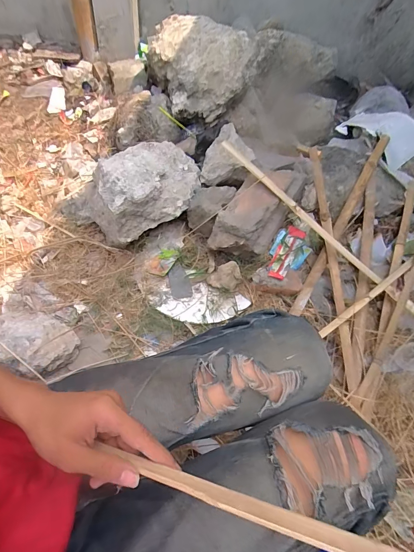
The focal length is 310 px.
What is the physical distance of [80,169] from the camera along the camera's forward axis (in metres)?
1.10

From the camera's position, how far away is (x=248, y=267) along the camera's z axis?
946 mm

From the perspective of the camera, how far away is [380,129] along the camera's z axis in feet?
4.07

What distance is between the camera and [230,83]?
110.0cm

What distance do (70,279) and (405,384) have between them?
36.86 inches

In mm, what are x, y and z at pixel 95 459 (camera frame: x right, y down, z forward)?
(-99, 164, 253)

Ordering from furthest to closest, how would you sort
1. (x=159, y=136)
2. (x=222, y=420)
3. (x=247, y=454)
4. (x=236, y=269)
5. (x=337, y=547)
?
1. (x=159, y=136)
2. (x=236, y=269)
3. (x=222, y=420)
4. (x=247, y=454)
5. (x=337, y=547)

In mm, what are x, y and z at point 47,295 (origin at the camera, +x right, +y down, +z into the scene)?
(-475, 61, 869)

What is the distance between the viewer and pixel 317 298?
94.3 centimetres

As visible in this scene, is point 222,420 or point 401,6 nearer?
point 222,420

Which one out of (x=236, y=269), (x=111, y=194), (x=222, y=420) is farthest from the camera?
(x=236, y=269)

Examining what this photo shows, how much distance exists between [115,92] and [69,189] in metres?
0.55

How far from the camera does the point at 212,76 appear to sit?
3.541 ft

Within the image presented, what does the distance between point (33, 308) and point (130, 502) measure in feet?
2.14

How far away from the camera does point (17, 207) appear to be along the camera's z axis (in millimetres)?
973

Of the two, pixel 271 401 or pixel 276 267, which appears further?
pixel 276 267

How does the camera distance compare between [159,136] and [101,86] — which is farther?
[101,86]

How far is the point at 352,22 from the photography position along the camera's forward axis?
1.29 m

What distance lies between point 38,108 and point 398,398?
60.10 inches

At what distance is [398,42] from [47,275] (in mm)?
1467

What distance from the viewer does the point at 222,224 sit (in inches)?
34.95

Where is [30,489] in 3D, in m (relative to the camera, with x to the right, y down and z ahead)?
(-0.196, 0.238, 0.303)

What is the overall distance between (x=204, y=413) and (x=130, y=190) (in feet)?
2.08
